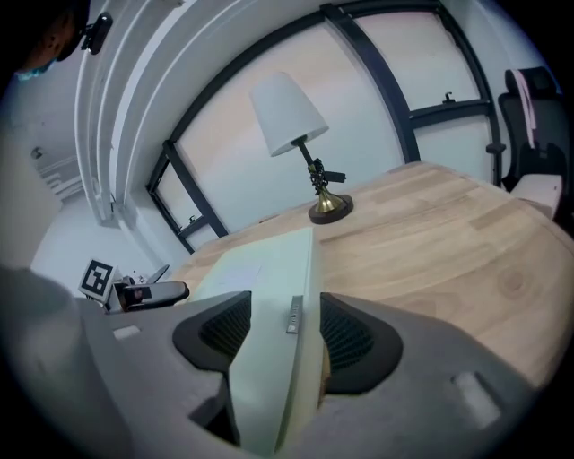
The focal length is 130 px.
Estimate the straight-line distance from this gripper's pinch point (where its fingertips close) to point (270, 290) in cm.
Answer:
2.4

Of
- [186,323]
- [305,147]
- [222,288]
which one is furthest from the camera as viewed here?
[305,147]

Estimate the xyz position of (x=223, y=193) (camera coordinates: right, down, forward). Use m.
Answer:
(-0.543, -0.298, 1.101)

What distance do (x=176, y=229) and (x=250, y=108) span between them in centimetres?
178.6

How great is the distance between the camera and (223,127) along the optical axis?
80.8 centimetres

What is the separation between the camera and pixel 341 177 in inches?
12.77

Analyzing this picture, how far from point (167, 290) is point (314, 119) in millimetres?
393

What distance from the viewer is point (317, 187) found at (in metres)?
0.34

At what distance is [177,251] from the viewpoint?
1.62 m

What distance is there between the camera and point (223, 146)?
34.83 inches

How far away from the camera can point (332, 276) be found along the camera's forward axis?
0.19 meters

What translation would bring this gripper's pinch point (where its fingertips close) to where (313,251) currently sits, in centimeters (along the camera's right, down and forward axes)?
(4.6, -1.8, 8.5)

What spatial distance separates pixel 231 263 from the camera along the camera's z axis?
0.20 m

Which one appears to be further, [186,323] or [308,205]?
[308,205]

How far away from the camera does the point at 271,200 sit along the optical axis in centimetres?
100.5

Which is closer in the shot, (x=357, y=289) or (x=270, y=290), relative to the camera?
(x=270, y=290)

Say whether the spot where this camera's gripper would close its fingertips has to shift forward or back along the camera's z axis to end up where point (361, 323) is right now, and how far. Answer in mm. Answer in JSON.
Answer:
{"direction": "back", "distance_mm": 54}

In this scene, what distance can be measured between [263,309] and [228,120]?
1133mm

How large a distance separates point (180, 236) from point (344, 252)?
2.17m

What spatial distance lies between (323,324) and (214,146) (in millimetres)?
1229

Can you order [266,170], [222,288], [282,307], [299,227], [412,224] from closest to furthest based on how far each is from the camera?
[282,307] < [222,288] < [412,224] < [299,227] < [266,170]

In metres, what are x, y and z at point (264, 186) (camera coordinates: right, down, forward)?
(-0.161, -0.303, 0.961)

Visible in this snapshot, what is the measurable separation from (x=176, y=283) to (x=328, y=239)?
285 mm

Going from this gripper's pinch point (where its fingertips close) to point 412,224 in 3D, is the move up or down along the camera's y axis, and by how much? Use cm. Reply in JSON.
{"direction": "up", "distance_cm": 5.8}

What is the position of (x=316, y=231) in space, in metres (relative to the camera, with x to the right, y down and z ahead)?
(0.073, 0.011, 0.327)

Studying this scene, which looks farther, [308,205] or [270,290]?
[308,205]

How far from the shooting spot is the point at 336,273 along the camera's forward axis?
0.629ft
